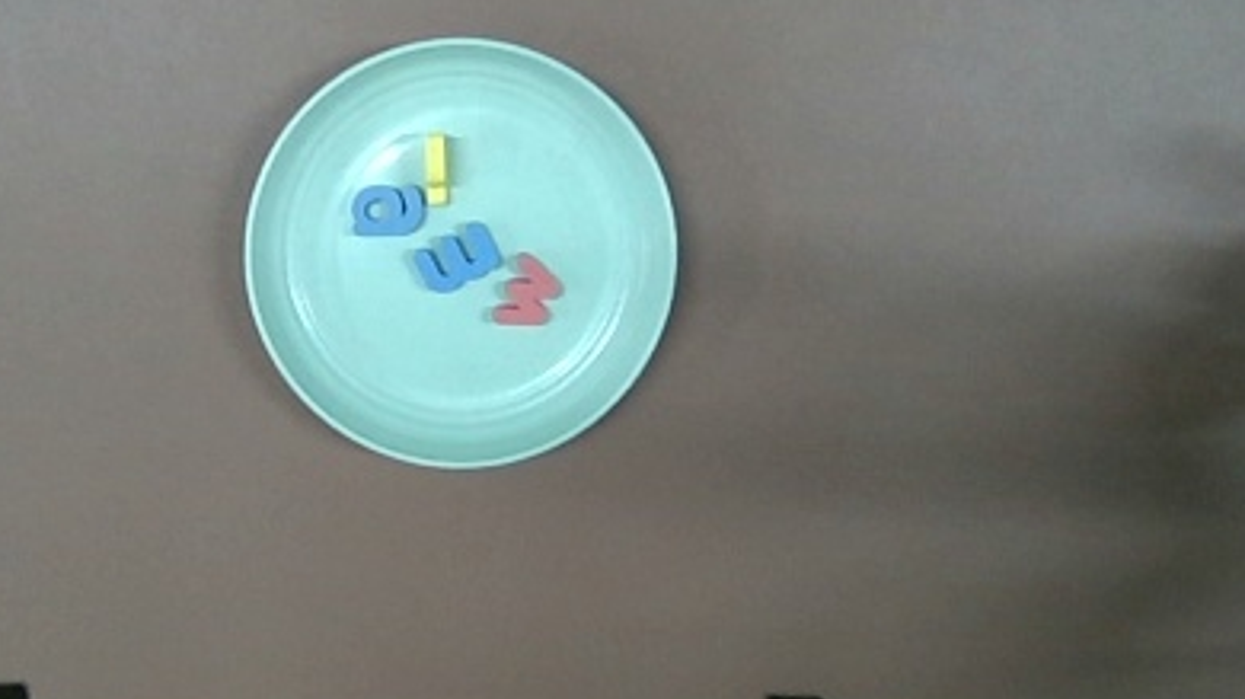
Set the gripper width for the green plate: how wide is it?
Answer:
0.201 m
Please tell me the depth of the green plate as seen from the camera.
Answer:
0.593 m
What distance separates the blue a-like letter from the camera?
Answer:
0.585 m
